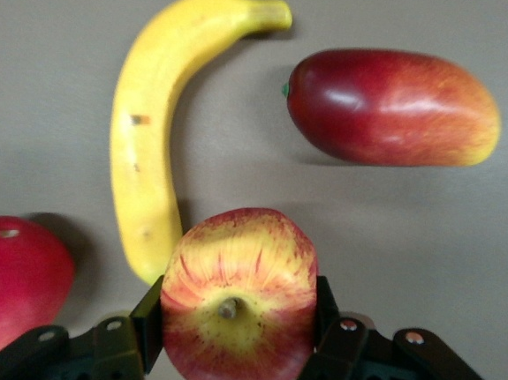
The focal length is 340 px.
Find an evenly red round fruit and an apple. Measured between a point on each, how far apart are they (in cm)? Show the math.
Evenly red round fruit: at (14, 286), depth ≈ 17.5 cm
Apple: at (239, 263), depth ≈ 12.4 cm
Gap across the image ≈ 12.3 cm
Depth gap = 17.5 − 12.4 = 5.1 cm
Distance = √(gap across the image² + depth gap²) = √(12.3² + 5.1²) = 13.3 cm
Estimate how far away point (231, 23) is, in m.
0.201
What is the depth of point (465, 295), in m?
0.234
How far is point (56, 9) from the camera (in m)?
0.224
